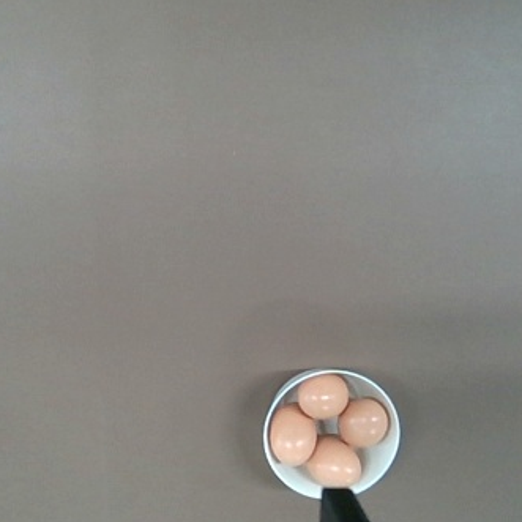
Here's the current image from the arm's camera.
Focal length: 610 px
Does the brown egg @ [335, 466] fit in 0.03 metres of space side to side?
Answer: No.
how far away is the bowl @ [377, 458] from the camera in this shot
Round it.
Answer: The depth is 53 centimetres.
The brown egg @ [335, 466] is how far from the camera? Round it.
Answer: It's 52 centimetres away.
